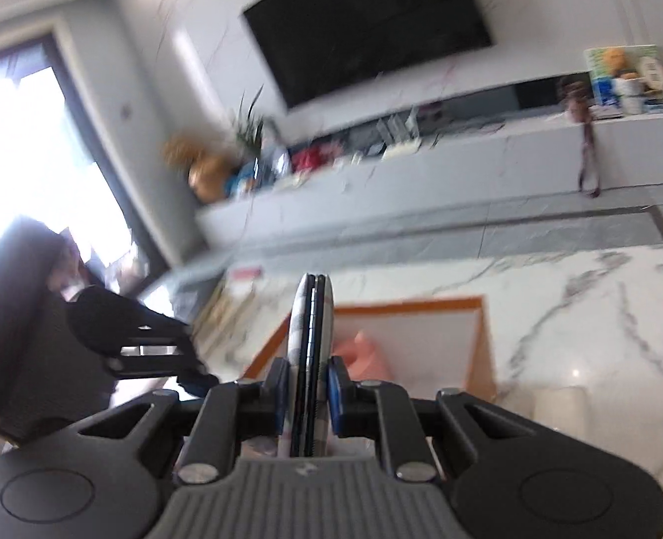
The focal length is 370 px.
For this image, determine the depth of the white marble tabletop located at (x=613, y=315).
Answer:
0.335 m
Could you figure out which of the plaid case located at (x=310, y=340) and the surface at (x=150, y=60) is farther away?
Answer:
the surface at (x=150, y=60)
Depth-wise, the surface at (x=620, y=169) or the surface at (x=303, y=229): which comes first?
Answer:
the surface at (x=620, y=169)
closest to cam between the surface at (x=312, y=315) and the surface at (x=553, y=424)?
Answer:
the surface at (x=312, y=315)
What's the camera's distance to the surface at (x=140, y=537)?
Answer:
0.034 m
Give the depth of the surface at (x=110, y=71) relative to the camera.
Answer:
2.098 m
